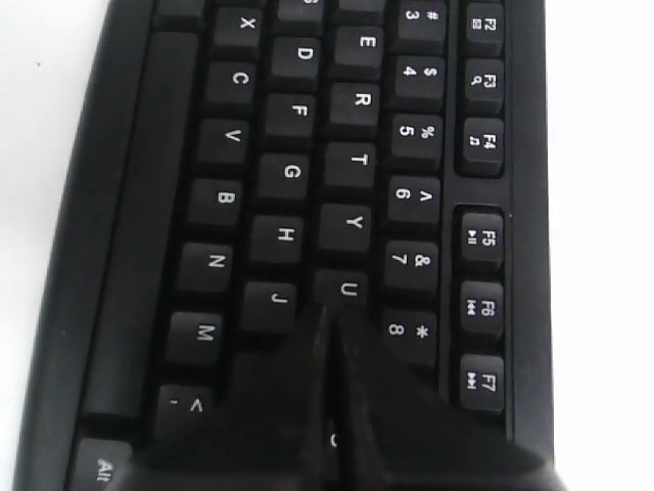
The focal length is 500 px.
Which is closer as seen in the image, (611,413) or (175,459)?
(175,459)

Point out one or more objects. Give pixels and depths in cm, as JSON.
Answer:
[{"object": "keyboard", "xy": [297, 123], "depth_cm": 15.0}]

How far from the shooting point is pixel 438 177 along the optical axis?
14.7 cm

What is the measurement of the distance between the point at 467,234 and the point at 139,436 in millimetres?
102

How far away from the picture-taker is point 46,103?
0.578 feet

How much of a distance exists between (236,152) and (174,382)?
66mm

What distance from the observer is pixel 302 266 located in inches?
5.55

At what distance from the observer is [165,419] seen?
13.1 centimetres

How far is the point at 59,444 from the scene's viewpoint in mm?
132

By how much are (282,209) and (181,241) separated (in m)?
0.03

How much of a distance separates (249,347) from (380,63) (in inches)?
3.61

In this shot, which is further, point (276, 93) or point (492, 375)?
point (276, 93)

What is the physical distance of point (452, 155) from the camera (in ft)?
0.48

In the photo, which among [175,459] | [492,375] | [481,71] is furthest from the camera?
[481,71]

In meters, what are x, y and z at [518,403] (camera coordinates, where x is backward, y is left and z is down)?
(-0.131, -0.049, 0.046)

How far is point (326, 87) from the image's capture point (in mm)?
155

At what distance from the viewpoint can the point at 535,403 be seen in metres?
0.13

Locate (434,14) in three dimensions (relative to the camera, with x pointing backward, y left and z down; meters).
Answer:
(-0.156, -0.033, -0.065)
